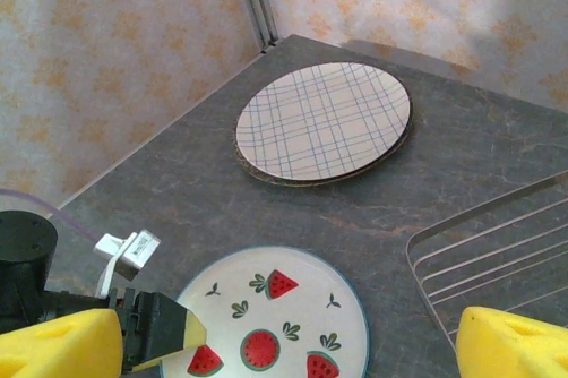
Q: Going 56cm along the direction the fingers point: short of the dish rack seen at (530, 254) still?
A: No.
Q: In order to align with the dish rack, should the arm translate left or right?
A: Right.
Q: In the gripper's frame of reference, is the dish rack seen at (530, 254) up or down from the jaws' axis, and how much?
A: 21.4cm down.
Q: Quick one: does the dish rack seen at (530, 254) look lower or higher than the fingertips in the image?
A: Higher.
